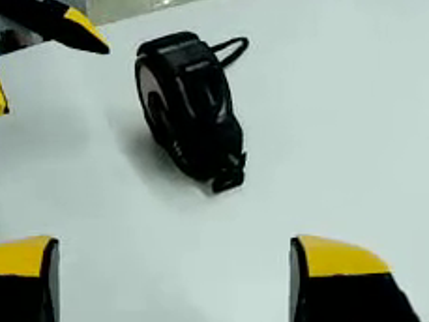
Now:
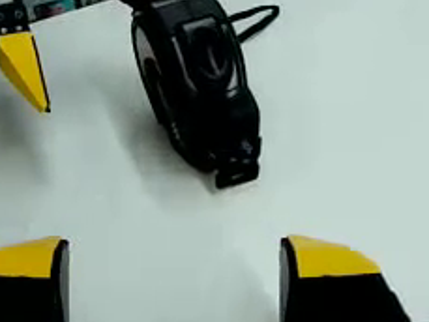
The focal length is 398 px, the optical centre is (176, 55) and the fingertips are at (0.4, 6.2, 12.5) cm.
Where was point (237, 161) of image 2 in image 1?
[227, 171]
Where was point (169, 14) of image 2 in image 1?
[173, 58]
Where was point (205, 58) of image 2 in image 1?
[203, 94]
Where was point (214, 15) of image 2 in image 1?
[208, 58]
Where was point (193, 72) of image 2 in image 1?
[195, 104]
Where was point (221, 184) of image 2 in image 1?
[217, 189]
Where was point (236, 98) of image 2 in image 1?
[224, 122]
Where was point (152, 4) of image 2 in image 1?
[158, 50]
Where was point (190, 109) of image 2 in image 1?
[186, 131]
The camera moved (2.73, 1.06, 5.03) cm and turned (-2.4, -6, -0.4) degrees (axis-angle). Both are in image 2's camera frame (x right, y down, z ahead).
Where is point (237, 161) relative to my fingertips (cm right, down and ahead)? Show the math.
Match in image 1: (227, 171)
Lens distortion: small
With the camera's turn undone = (227, 171) rotated by (2.4, 6, 0.4) degrees = (269, 156)
Shift in x = 269 - 237 = 32 px
Pixels from centre = 269 - 176 = 93 px
Depth = (focal length · move right - pixels from centre · move ahead) / shift = (398 · 2.73 - 93 · 5.03) / 32 = (1086.54 - 467.79) / 32 = 618.75 / 32 = 19.3 cm
Right of the camera ≈ 3.1 cm
Down from the camera ≈ 5.4 cm
Offset = (right, down, depth) - fingertips = (3.1, 5.4, 19.3) - (0.4, 6.2, 12.5) = (2.7, -0.8, 6.8) cm
Between the fingers? no
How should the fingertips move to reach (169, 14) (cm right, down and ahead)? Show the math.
Match in image 1: (173, 58)
Lens distortion: small
With the camera's turn undone = (173, 58) rotated by (2.4, 6, 0.4) degrees = (215, 41)
Shift in x = 215 - 169 = 46 px
Pixels from centre = 215 - 176 = 39 px
Depth = (focal length · move right - pixels from centre · move ahead) / shift = (398 · 2.73 - 39 · 5.03) / 46 = (1086.54 - 196.17) / 46 = 890.37 / 46 = 19.4 cm
Right of the camera = (x - centre x) · depth / focal length = (169 - 176) · 19.4 / 398 = -0.3 cm
Down from the camera = (y - centre y) · depth / focal length = (14 - 55) · 19.4 / 398 = -2.0 cm
Offset = (right, down, depth) - fingertips = (-0.3, -2.0, 19.4) - (0.4, 6.2, 12.5) = (-0.7, -8.2, 6.9) cm
Between the fingers? no
